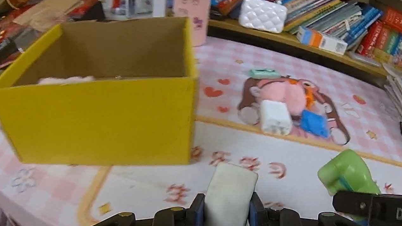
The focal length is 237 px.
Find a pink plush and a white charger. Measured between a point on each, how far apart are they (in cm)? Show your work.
Pink plush: pixel (283, 92), depth ≈ 36.8 cm
White charger: pixel (276, 115), depth ≈ 34.1 cm
Difference across the image ≈ 4.6 cm
Depth difference = 36.8 - 34.1 = 2.7 cm
Straight-line distance = sqrt(difference across the image^2 + depth difference^2) = sqrt(4.6^2 + 2.7^2) = 5.3 cm
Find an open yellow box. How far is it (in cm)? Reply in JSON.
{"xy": [102, 107], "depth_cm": 19.5}
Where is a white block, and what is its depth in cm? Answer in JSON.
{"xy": [230, 207], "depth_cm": 13.0}
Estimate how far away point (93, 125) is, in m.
0.209
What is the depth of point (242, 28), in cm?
59.5
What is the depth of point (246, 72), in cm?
48.1
